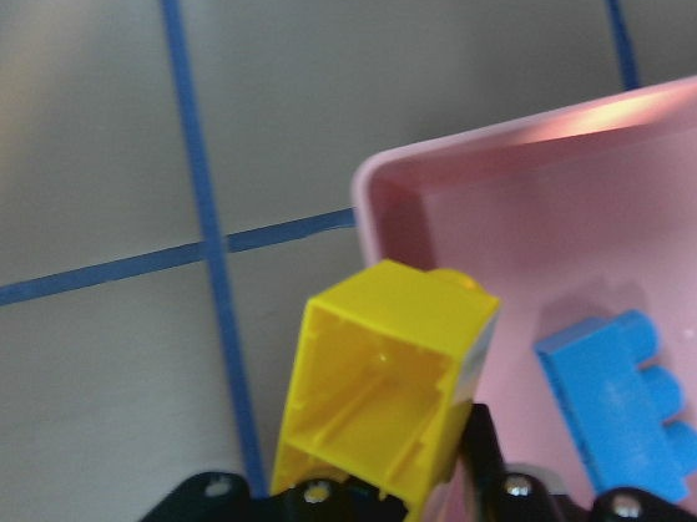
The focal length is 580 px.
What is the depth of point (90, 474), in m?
0.299
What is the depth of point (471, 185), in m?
0.319
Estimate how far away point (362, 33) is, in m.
0.325
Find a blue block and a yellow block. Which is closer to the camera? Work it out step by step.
Blue block: at (616, 404), depth ~ 28.4 cm
Yellow block: at (392, 435), depth ~ 12.9 cm
Comparison: 12.9 < 28.4
Closer: yellow block
